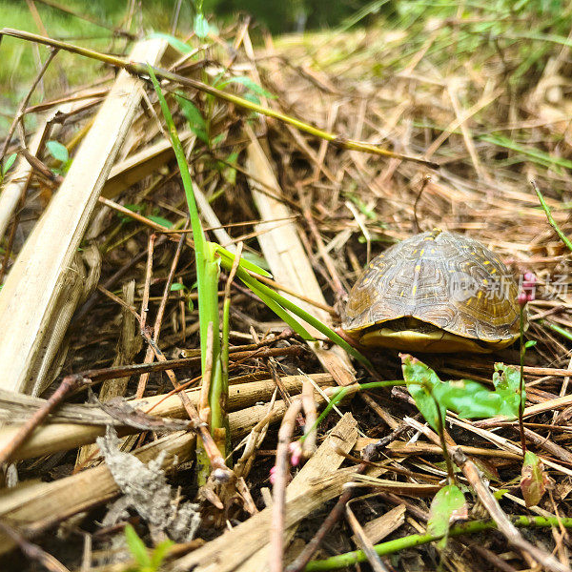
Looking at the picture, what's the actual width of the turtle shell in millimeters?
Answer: For the turtle shell, the width is 104 millimetres.
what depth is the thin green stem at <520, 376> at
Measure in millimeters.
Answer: From the lens, the thin green stem at <520, 376> is about 256 millimetres away.
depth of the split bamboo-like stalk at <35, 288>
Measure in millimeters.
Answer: The split bamboo-like stalk at <35, 288> has a depth from the camera of 285 millimetres.
